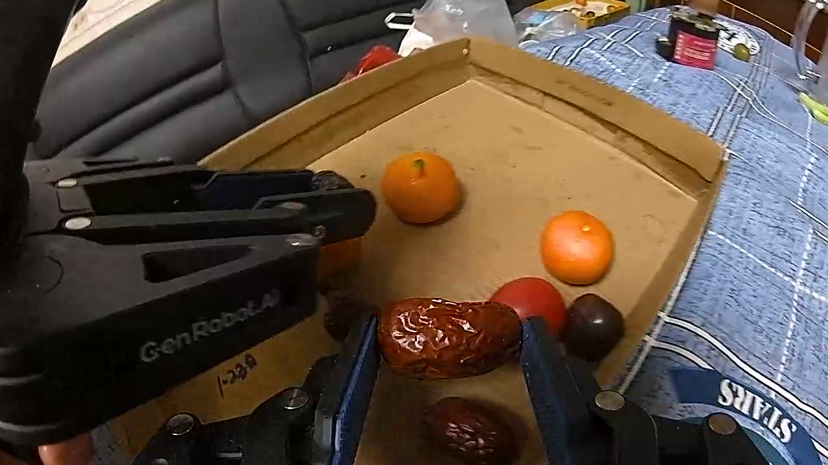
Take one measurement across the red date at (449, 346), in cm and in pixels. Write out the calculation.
Real span ~ 2.4 cm
Edges: (449, 300), (449, 379)
Span in pixels = 379 - 300 = 79 px
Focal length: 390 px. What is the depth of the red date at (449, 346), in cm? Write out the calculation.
Distance from the camera = focal length * real span / span in pixels = 390 * 2.4 / 79 = 11.8 cm
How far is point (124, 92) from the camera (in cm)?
67.9
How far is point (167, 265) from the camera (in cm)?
6.0
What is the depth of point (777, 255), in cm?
16.8
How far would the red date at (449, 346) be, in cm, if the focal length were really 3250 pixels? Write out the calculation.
Distance from the camera = focal length * real span / span in pixels = 3250 * 2.4 / 79 = 98.7 cm
